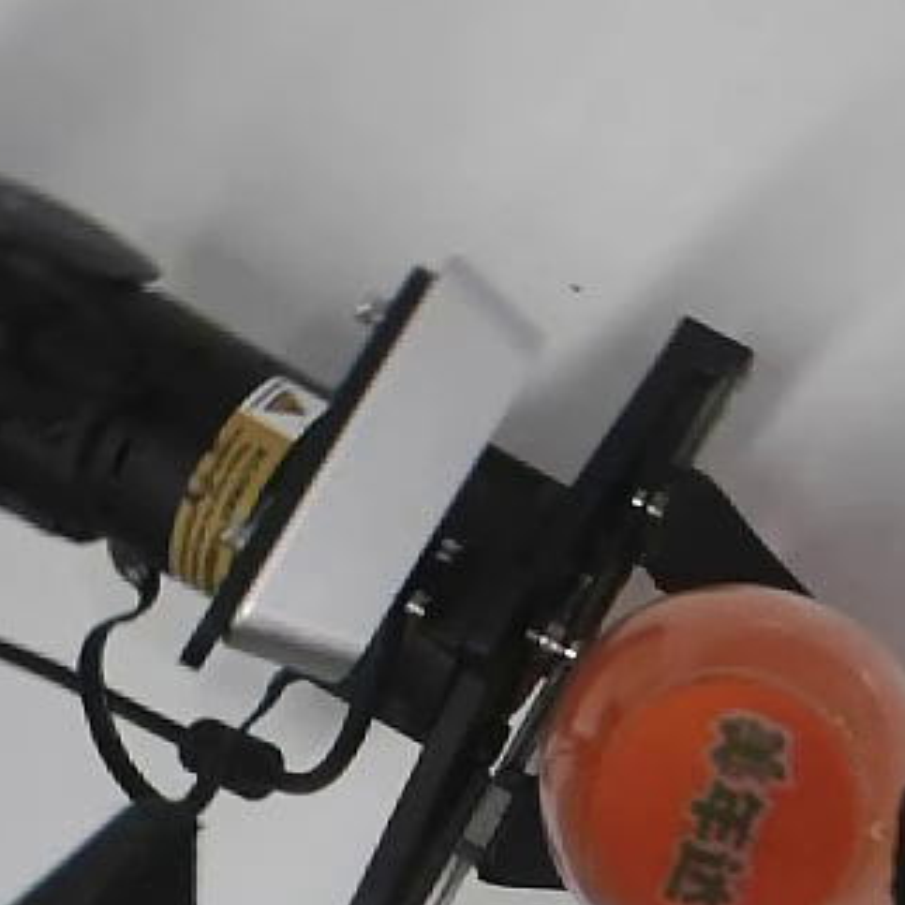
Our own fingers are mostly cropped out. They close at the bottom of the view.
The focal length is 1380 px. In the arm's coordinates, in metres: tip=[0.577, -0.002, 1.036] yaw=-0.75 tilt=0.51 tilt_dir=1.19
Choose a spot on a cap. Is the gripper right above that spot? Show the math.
Cap: at (740, 782)
Spot straight below the gripper: (598, 857)
Offset right in the image ≈ 0.016 m
Offset up in the image ≈ 0.008 m
Image right, in the arm's axes = (cos(yaw), sin(yaw)) = (cos(-0.75), sin(-0.75)) = (0.732, -0.682)
Image up, in the arm's axes = (-sin(yaw), cos(yaw)) = (0.682, 0.732)
Move = offset right * image right + offset up * image up = 0.016 * (0.732, -0.682) + 0.008 * (0.682, 0.732) = (0.017, -0.005) m
Goal = tip + move = (0.577, -0.002) + (0.017, -0.005) = (0.594, -0.007) m
Distance to move = sqrt(0.017^2 + (-0.005)^2) = 0.018 m
Lined up (within 0.02 m)? 0.018 < 0.02, so yes
